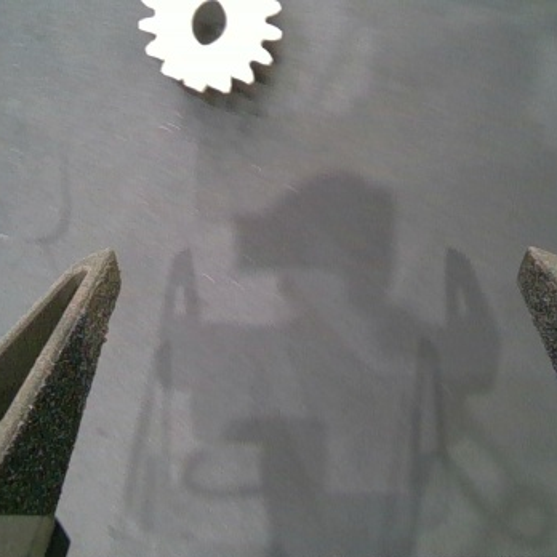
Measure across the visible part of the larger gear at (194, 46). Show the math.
Actual span ≈ 3.8 cm
Endpoints: (148, 46), (261, 46)
Apparent span = 261 - 148 = 113 px
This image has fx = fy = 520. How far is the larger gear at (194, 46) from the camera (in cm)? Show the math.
Distance from the camera = focal length * actual span / apparent span = 520 * 3.8 / 113 = 17.5 cm
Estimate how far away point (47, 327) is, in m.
0.098
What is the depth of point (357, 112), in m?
0.189
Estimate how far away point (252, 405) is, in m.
0.210
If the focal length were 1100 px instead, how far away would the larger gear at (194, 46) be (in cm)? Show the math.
Distance from the camera = focal length * actual span / apparent span = 1100 * 3.8 / 113 = 37.0 cm
